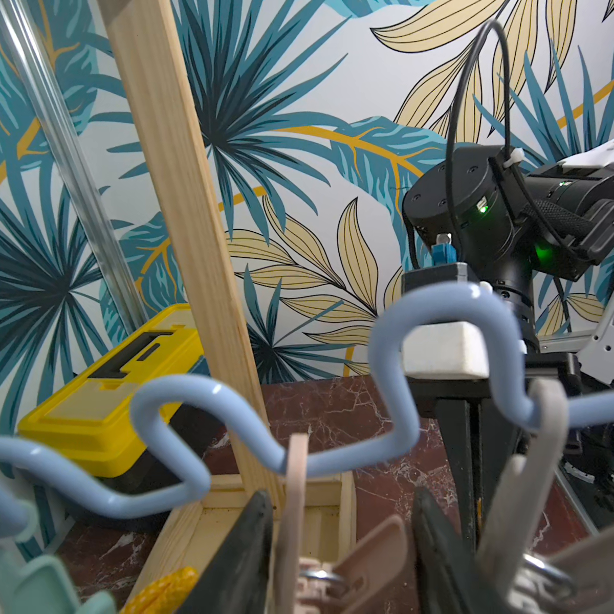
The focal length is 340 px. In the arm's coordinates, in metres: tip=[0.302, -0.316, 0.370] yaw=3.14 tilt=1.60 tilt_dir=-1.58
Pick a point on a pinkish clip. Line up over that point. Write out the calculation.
Pinkish clip: at (371, 552)
Where the gripper would land: (339, 500)
Gap right in the image ≈ 0.008 m
Gap up in the image ≈ -0.012 m
Image right, in the arm's axes = (cos(yaw), sin(yaw)) = (cos(3.14), sin(3.14)) = (-1.000, 0.002)
Image up, in the arm's axes = (-sin(yaw), cos(yaw)) = (-0.002, -1.000)
Move = gap right * image right + gap up * image up = 0.008 * (-1.000, 0.002) + (-0.012) * (-0.002, -1.000) = (-0.008, 0.012) m
New position = tip + move = (0.302, -0.316) + (-0.008, 0.012) = (0.294, -0.304) m
Length of the move = sqrt((-0.008)^2 + 0.012^2) = 0.014 m
Lined up before moving (within 0.02 m)? 0.014 < 0.02, so yes
